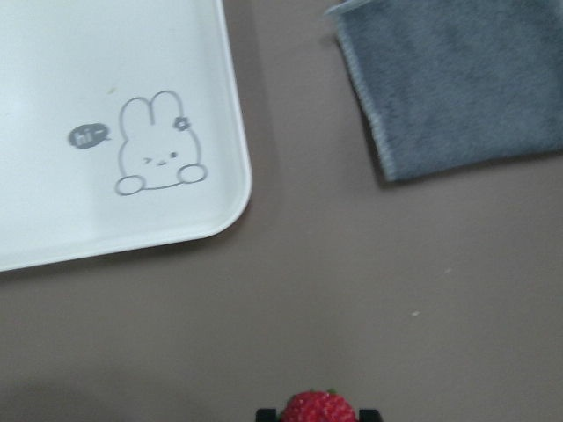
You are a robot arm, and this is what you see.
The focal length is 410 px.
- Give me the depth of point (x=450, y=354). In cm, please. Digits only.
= 23
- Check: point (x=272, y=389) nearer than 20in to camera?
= yes
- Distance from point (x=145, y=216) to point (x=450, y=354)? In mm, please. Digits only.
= 197
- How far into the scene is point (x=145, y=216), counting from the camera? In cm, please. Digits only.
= 25
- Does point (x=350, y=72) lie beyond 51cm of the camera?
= no
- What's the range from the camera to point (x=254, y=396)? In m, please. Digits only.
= 0.24
